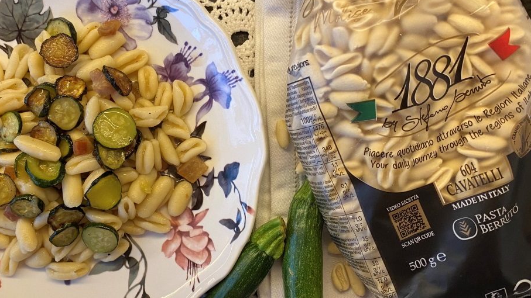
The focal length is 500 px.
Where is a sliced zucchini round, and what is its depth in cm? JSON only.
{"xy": [114, 128], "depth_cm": 31.6}
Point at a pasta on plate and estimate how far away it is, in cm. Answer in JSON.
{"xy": [70, 148], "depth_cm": 33.0}
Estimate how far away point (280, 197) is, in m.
0.361
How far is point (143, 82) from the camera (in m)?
0.342
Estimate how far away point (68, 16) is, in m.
0.353
